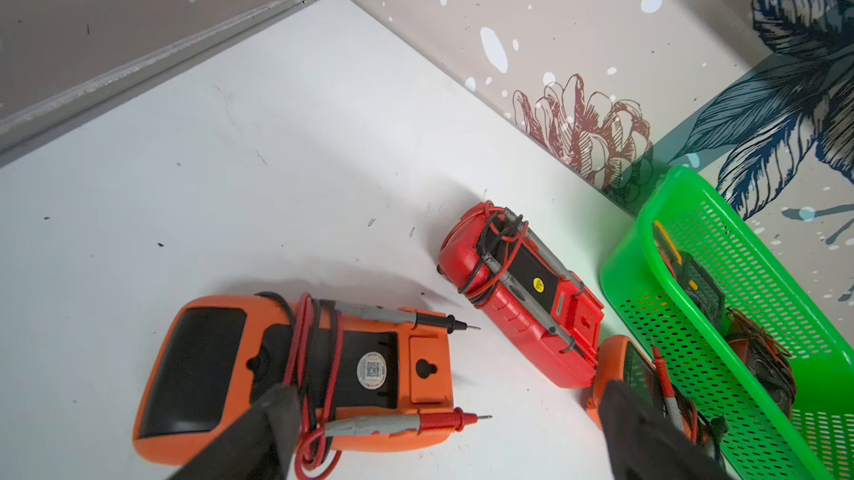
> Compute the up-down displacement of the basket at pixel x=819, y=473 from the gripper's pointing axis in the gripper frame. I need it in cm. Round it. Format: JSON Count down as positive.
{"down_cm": 22}
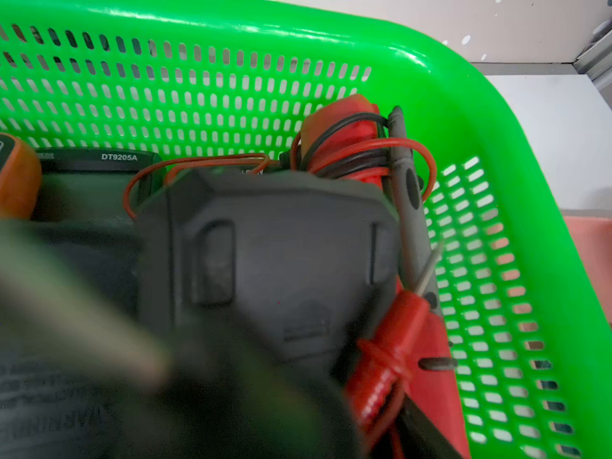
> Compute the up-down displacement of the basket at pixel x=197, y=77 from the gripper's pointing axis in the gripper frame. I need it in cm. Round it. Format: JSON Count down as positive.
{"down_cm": -9}
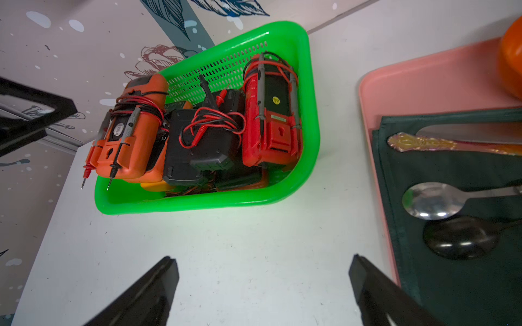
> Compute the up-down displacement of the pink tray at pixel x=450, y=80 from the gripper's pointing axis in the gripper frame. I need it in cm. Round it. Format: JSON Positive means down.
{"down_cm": -7}
